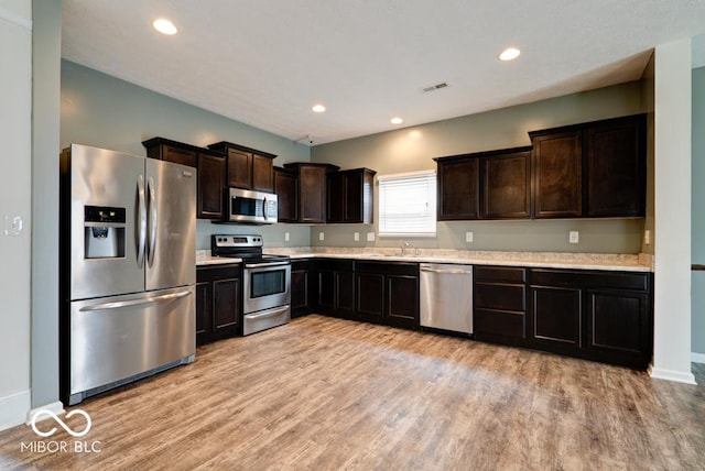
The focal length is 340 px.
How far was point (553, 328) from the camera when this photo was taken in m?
3.38

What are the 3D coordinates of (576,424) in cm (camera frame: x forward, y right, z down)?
(213, 142, 120)

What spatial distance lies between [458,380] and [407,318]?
152 cm

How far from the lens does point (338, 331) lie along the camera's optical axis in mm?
4203

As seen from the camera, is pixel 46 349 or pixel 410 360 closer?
pixel 46 349

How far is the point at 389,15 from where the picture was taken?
2459 mm

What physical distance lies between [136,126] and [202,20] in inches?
66.7

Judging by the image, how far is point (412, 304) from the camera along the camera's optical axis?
426 centimetres

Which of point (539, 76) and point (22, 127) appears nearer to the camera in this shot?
point (22, 127)

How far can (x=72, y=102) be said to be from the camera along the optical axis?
3172 mm

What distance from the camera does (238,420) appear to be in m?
2.17

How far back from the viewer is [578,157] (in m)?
3.46

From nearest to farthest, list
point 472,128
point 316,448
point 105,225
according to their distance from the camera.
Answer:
point 316,448 < point 105,225 < point 472,128

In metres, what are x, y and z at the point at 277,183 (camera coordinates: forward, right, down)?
(5.01, -1.13, -0.78)

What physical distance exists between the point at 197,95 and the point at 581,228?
459 cm

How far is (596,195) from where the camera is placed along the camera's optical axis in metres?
3.38

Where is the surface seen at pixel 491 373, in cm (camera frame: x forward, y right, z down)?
(293, 122, 121)

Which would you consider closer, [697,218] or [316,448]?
[316,448]

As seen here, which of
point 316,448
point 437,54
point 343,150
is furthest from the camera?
point 343,150

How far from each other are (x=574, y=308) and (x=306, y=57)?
349cm

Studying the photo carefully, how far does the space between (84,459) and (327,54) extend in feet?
10.8

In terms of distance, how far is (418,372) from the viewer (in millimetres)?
2953

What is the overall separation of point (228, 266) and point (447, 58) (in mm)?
3118
